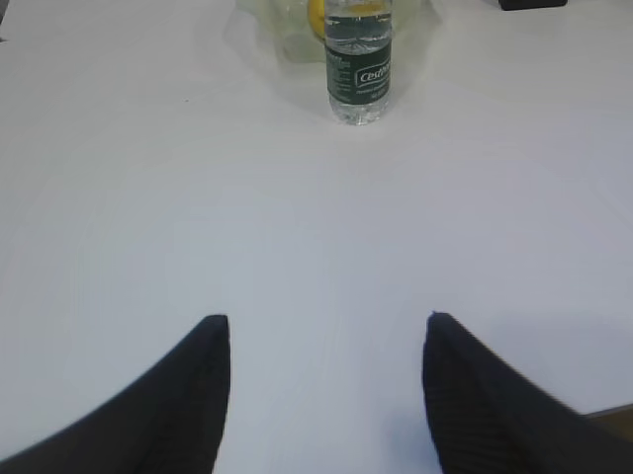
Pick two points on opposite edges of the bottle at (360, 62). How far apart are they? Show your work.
Real size ≈ 5.8 cm
Endpoints: (326, 62), (390, 62)
Apparent size = 390 - 326 = 64 px
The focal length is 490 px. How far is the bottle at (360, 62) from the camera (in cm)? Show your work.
Distance from the camera = focal length * real size / apparent size = 490 * 5.8 / 64 = 44.4 cm
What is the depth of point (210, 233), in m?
0.426
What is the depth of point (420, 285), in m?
0.377
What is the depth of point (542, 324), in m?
0.352
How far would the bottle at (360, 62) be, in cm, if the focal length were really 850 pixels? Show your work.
Distance from the camera = focal length * real size / apparent size = 850 * 5.8 / 64 = 77.0 cm
